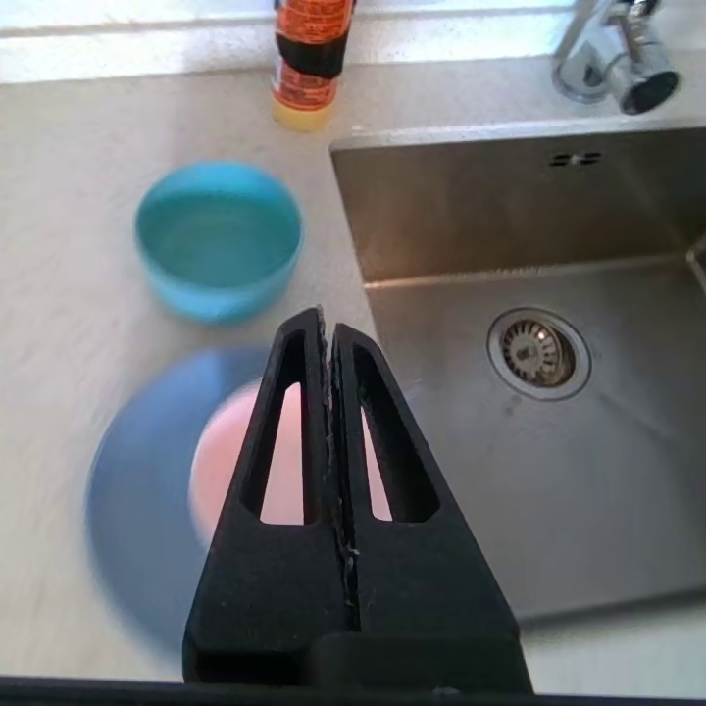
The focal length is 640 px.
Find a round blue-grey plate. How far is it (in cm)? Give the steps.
Position in the image: (139, 491)
Endpoints: (119, 613), (194, 357)
Apparent size = √((194 − 119)² + (613 − 357)²) = 267 px
True size ≈ 15.5 cm
Distance from the camera = focal length × true size ÷ apparent size = 640 × 15.5 ÷ 267 = 37.2 cm
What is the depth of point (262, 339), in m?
0.443
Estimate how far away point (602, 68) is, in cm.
53.3
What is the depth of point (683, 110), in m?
0.600
